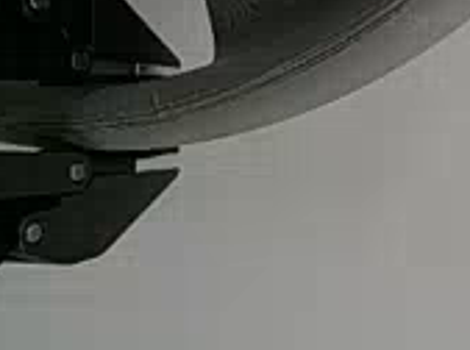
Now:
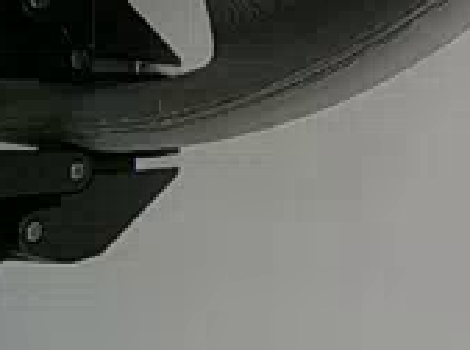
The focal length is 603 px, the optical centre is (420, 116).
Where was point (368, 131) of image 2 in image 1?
[394, 156]
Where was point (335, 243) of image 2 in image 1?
[367, 257]
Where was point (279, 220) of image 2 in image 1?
[317, 238]
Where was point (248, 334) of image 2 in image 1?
[292, 343]
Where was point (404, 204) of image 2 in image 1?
[428, 220]
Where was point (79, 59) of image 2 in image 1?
on the gripper
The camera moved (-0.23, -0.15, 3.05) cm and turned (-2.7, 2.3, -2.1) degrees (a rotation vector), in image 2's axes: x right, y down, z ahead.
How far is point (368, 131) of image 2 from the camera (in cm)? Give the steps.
Match in image 1: (394, 156)
Lens distortion: small
Corrected for the turn = (394, 156) rotated by (2.7, -2.3, 2.1) degrees = (369, 126)
Parallax in y = 126 - 131 = -5 px, too small to triangulate
Depth ≈ 24.0 cm
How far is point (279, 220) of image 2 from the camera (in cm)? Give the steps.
Match in image 1: (317, 238)
Lens distortion: small
Corrected for the turn = (317, 238) rotated by (2.7, -2.3, 2.1) degrees = (289, 205)
Parallax in y = 205 - 220 = -15 px
Pixels from centre = 205 - 116 = 89 px
Depth = (focal length × move down - pixels from centre × move ahead) / parallax = (603 × (-0.15) - 89 × 3.05) / (-15) = (-90.45 - 271.45) / (-15) = -361.9 / (-15) = 24.1 cm
